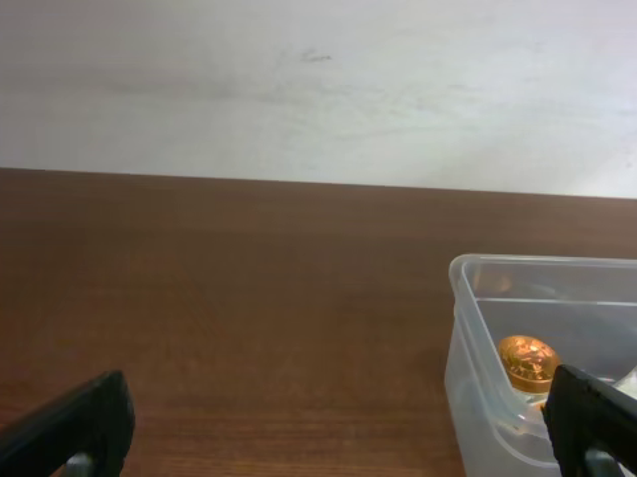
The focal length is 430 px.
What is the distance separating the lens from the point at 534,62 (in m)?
0.524

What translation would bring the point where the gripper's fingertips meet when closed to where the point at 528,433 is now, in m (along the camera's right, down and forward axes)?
(0.085, 0.049, 0.082)

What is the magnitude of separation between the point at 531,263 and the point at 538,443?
11.8cm

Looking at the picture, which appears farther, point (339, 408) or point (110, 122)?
point (110, 122)

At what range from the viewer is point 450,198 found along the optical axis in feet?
1.926

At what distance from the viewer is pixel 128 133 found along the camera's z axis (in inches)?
23.58

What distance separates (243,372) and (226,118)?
1.231ft

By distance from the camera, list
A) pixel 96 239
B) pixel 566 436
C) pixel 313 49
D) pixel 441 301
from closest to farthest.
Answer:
pixel 566 436 → pixel 441 301 → pixel 96 239 → pixel 313 49

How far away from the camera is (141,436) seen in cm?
27.2

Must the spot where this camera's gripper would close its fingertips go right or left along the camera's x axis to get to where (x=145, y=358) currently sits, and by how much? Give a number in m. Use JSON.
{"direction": "left", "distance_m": 0.134}

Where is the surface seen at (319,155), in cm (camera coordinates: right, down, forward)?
(0.2, -11.5, 60.0)

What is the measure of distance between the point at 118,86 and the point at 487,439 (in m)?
0.578

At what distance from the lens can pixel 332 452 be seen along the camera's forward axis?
26.4 centimetres

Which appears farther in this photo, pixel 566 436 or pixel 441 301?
pixel 441 301

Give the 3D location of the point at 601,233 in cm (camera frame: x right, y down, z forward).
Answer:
(35.0, -0.6, 50.9)

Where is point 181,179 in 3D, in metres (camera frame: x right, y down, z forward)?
(-0.192, -0.083, 0.617)

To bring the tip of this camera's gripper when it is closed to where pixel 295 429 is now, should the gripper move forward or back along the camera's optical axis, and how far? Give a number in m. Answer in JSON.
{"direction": "forward", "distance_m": 0.182}

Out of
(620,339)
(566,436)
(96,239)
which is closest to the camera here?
(566,436)

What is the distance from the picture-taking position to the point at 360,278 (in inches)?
16.53

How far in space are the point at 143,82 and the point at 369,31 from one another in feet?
0.964

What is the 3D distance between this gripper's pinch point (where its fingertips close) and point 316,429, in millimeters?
202

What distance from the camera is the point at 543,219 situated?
21.15 inches

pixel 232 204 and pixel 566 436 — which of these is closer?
pixel 566 436

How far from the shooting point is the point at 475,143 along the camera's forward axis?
578mm

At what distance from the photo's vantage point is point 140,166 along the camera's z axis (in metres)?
0.622

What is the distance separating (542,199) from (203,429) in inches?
20.88

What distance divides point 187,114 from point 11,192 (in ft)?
0.799
